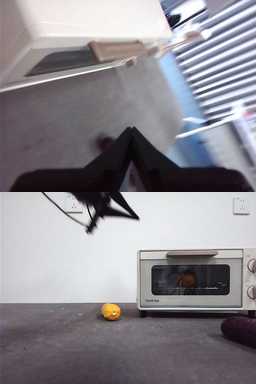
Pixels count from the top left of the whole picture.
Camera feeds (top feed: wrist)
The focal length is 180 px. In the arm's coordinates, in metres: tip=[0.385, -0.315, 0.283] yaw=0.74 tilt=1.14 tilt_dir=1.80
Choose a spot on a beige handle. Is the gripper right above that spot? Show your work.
Beige handle: pixel (118, 49)
Going straight down, the gripper lands at: (6, 178)
Gap right in the picture: about 0.040 m
Gap up in the picture: about 0.162 m
Picture right, in the arm's axes = (cos(yaw), sin(yaw)) = (cos(0.74), sin(0.74)) = (0.738, 0.674)
Picture up, in the arm's axes = (-sin(yaw), cos(yaw)) = (-0.674, 0.738)
Move = gap right * picture right + gap up * picture up = 0.040 * (0.738, 0.674) + 0.162 * (-0.674, 0.738) = (-0.080, 0.147) m
Goal = tip + move = (0.385, -0.315) + (-0.080, 0.147) = (0.305, -0.168) m
Length of the move = sqrt((-0.080)^2 + 0.147^2) = 0.167 m
Lined up (within 0.02 m)? 0.167 >= 0.02, so no
